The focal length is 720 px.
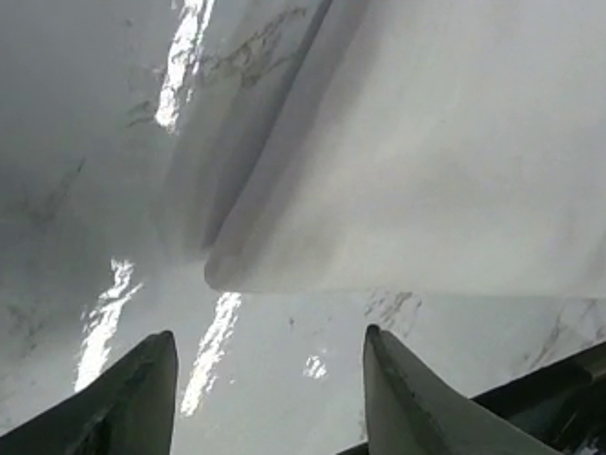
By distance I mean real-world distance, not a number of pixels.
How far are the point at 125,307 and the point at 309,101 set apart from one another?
59mm

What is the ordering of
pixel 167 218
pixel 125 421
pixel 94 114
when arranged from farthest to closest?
pixel 167 218, pixel 94 114, pixel 125 421

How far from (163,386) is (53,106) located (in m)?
0.052

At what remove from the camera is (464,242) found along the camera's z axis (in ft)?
0.677

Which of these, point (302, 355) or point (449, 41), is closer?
point (449, 41)

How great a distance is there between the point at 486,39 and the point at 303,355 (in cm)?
10.5

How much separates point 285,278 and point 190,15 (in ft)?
0.212

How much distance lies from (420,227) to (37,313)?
0.323ft

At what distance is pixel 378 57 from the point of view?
0.147 metres

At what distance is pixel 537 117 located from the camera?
199mm

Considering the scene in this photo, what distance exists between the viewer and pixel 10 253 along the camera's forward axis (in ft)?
0.413

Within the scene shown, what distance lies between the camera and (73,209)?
12.9 cm

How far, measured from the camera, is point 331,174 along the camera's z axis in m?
0.153

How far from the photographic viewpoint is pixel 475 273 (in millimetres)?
222

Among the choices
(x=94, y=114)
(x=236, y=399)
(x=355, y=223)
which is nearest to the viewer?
(x=94, y=114)

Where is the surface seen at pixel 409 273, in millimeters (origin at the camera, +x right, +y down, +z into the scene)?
(29, 13, 198)

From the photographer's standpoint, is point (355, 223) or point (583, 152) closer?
point (355, 223)

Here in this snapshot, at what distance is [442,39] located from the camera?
0.156 meters

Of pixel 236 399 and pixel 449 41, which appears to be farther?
pixel 236 399

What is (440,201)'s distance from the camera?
7.41 inches

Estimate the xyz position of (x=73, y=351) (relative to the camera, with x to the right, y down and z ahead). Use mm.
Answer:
(-49, 27, 151)

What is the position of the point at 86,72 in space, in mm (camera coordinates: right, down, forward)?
(-35, -25, 116)
